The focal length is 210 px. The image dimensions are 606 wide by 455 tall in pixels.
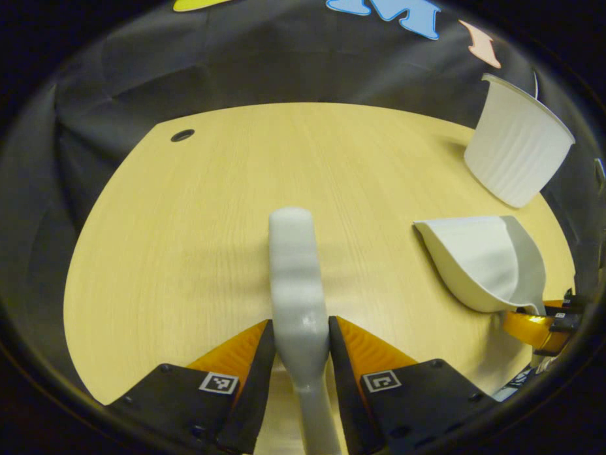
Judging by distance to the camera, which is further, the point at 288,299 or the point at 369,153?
the point at 369,153

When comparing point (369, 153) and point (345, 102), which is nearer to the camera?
point (369, 153)

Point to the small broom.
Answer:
(295, 278)

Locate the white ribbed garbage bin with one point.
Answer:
(516,153)

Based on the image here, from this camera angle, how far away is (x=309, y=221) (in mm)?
153

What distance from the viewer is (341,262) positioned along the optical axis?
19.6 centimetres

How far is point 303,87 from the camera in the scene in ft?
1.298

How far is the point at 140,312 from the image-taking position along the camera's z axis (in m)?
0.152

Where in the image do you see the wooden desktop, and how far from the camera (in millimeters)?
(195, 238), 208 millimeters

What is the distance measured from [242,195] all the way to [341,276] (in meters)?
0.158

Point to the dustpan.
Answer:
(487, 257)

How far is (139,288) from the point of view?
167mm

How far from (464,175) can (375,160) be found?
0.191m

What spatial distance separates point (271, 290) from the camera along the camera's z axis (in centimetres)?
12.6

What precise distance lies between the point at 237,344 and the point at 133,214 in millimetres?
262

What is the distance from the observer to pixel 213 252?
0.199m

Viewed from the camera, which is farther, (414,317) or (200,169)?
(200,169)

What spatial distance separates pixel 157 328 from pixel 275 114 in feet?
1.540

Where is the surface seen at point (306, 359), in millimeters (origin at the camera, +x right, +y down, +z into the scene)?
(2, 87, 99)

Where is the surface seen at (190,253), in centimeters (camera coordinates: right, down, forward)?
(-11.9, 3.1, 19.7)

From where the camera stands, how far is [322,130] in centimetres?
34.5
